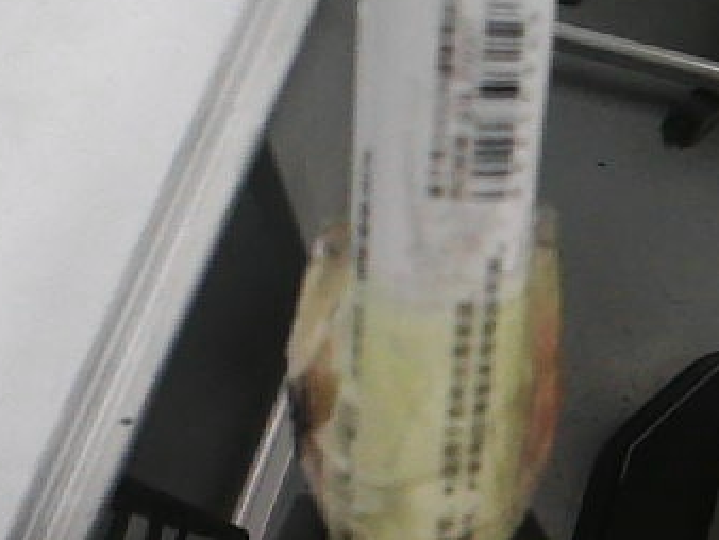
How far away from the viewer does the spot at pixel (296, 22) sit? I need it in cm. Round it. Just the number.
29
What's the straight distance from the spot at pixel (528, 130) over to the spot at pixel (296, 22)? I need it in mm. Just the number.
221
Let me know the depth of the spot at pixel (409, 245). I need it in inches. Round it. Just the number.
3
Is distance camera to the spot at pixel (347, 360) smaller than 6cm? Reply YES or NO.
NO
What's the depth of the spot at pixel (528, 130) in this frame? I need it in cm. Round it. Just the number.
8
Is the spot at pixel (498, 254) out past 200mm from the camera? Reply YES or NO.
NO
